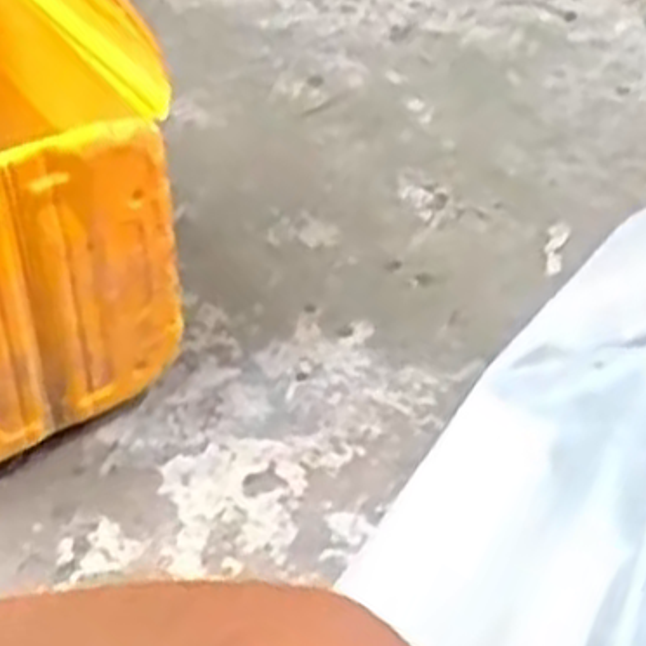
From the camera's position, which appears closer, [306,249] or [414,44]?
[306,249]

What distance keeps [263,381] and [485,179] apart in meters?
0.35

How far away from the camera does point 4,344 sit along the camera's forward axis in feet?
2.69

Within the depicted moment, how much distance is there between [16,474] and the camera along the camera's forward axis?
900 mm

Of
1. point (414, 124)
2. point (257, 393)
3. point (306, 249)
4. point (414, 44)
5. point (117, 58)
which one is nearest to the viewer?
point (117, 58)

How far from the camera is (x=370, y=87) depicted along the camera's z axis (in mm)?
1322

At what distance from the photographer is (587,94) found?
133.8cm

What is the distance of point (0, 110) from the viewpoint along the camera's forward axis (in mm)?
1038

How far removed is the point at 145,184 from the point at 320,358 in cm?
25.3

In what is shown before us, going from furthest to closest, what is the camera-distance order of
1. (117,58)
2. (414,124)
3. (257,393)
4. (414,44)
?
(414,44) > (414,124) > (257,393) > (117,58)

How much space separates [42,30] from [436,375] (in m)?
0.43

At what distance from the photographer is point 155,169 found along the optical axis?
0.81 m

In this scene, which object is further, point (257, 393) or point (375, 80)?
point (375, 80)

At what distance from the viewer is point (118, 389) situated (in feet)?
3.01

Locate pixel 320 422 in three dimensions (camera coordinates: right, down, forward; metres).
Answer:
(-0.002, 0.073, 0.943)

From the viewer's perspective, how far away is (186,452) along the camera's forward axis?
2.998ft

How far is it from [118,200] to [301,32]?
616 millimetres

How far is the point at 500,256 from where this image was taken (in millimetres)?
1139

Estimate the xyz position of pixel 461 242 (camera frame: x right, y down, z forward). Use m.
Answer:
(0.124, -0.073, 1.152)

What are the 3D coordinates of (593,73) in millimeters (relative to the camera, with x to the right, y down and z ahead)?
(283, -261, 1336)

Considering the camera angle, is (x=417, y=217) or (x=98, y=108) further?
(x=417, y=217)

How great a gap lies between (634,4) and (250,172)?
1.757 feet

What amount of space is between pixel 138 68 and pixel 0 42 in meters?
0.27
